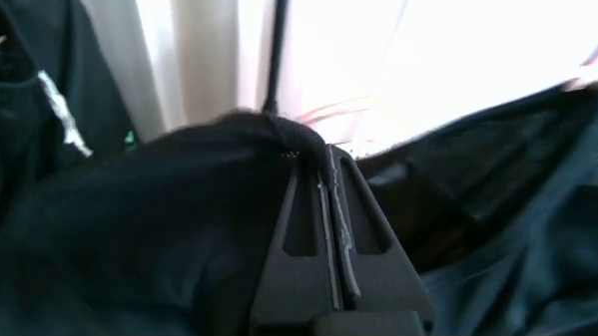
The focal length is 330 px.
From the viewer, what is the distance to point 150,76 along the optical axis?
62.7 cm

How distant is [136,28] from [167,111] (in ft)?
0.696

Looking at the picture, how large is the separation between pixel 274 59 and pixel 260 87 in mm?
374

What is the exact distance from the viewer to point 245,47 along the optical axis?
29.05 inches

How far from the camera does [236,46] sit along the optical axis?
2.314 feet

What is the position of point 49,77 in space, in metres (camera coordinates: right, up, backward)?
(-0.313, 0.114, -0.404)

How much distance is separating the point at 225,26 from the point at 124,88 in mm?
237

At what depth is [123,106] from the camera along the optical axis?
0.610m

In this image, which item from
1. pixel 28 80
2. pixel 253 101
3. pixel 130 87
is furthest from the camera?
pixel 253 101

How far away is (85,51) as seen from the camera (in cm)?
46.7

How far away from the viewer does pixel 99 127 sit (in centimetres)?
52.2

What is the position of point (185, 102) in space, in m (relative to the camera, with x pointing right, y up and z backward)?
(-0.278, 0.161, -0.792)

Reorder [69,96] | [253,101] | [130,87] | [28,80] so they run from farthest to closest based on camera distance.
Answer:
1. [253,101]
2. [130,87]
3. [69,96]
4. [28,80]

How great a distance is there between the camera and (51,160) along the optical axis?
428mm

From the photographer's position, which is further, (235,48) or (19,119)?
(235,48)

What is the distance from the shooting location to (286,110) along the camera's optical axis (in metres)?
0.985

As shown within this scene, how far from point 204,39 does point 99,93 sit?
0.845 ft

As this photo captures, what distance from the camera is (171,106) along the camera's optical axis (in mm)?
738

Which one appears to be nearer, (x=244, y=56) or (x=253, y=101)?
(x=244, y=56)

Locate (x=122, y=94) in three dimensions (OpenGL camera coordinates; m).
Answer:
(-0.350, 0.146, -0.641)

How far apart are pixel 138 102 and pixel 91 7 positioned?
0.644 ft

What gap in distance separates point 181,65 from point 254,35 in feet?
0.608

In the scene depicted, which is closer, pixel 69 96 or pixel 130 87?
pixel 69 96
